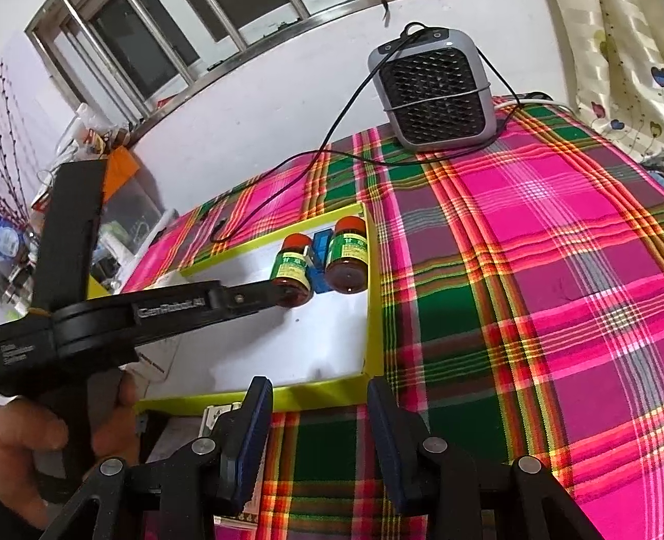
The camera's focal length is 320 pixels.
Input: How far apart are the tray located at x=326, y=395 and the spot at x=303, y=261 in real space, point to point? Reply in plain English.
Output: It comes to 10.7 cm.
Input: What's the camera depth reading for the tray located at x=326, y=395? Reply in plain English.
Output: The depth is 15.6 cm.
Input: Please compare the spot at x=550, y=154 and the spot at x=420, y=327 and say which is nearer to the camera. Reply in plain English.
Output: Should be the spot at x=420, y=327.
